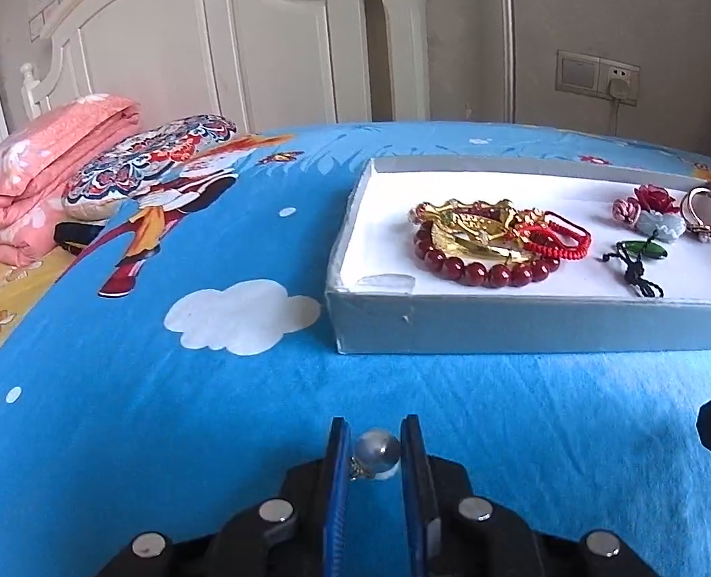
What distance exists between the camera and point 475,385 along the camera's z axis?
160 millimetres

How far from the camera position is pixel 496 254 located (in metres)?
0.202

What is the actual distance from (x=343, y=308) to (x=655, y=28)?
2.923 ft

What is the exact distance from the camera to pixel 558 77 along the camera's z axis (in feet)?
2.304

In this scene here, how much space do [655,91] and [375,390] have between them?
2.899ft

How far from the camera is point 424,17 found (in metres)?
0.713

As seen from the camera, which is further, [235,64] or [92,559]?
[235,64]

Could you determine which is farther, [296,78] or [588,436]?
[296,78]

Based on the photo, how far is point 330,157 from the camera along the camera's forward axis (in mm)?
415

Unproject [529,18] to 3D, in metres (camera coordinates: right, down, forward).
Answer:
(0.335, -0.554, 0.657)

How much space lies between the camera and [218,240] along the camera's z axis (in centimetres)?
29.2

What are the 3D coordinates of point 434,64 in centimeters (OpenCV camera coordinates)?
(16.1, -48.2, 78.9)

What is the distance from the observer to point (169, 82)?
976 millimetres

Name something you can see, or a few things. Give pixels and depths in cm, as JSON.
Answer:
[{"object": "white headboard", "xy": [243, 20], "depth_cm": 81.6}, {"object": "pearl earring", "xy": [376, 454], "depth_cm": 12.0}, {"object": "patterned pillow", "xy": [141, 165], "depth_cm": 62.6}, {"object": "folded pink blanket", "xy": [33, 189], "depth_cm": 75.5}, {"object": "grey tray", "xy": [574, 328], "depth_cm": 15.7}]

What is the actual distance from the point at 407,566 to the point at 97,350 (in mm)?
199

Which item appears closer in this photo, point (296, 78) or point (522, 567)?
point (522, 567)

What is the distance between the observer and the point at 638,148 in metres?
0.434

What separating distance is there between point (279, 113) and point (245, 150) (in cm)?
54.1
